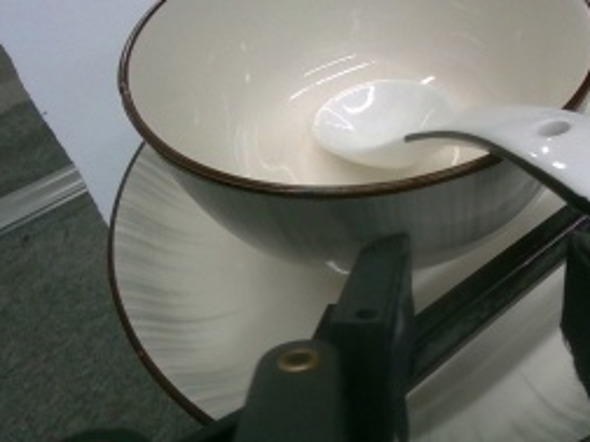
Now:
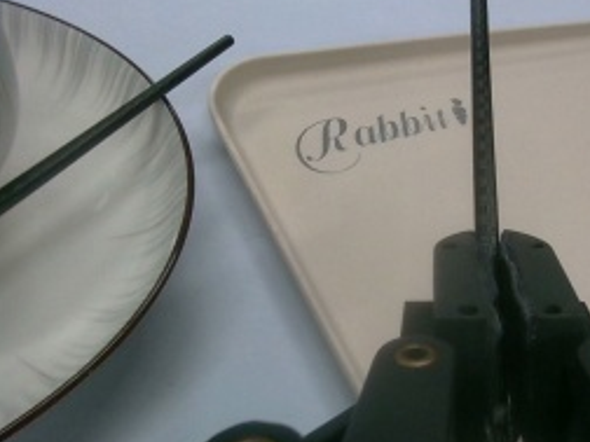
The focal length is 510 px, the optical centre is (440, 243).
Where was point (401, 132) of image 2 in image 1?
out of view
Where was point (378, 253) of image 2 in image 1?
out of view
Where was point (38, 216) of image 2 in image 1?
hidden
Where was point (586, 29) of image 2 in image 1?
out of view
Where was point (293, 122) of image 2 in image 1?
out of view
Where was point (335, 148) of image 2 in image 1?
out of view
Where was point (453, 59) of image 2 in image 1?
out of view
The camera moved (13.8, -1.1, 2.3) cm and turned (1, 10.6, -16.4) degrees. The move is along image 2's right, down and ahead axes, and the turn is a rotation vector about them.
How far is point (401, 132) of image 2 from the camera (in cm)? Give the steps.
Match in image 1: out of view, so can't triangulate
Depth by eye: about 25.4 cm
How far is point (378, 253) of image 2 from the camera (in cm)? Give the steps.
Match in image 1: out of view, so can't triangulate
Depth by eye: about 21.1 cm
